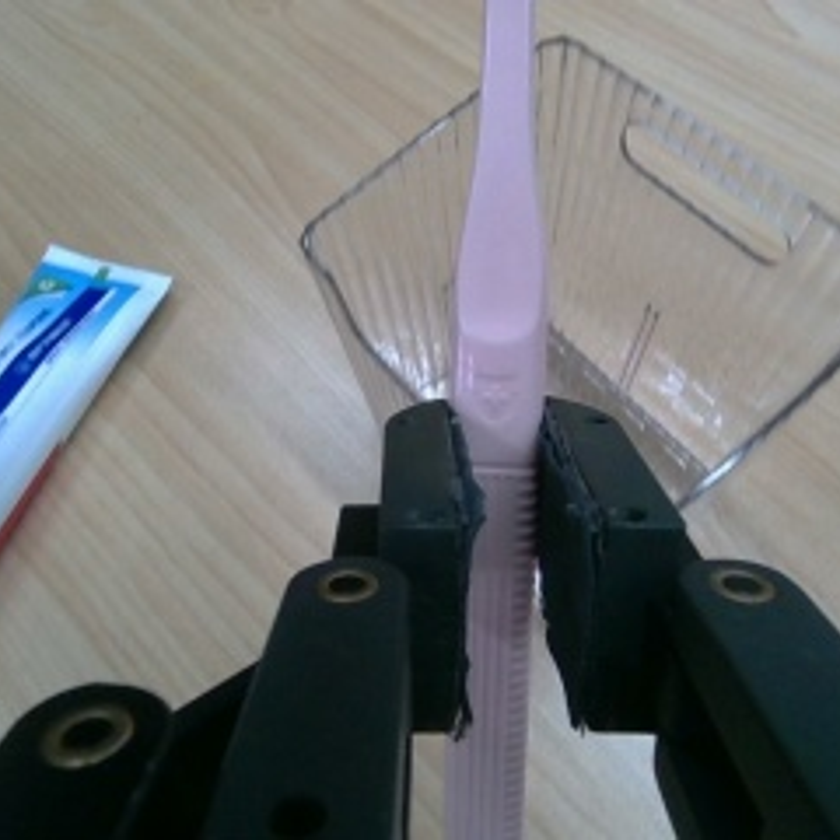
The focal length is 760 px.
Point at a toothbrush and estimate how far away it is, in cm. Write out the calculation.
Position in the image: (502, 264)
Edge pixels: (456, 419), (540, 420)
Apparent size = sqrt((540 - 456)**2 + (420 - 419)**2) = 84 px
Actual size ~ 1.1 cm
Depth = focal length * actual size / apparent size = 760 * 1.1 / 84 = 10.0 cm
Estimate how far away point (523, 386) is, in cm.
9.7
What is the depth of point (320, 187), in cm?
33.4
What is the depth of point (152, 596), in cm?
25.8
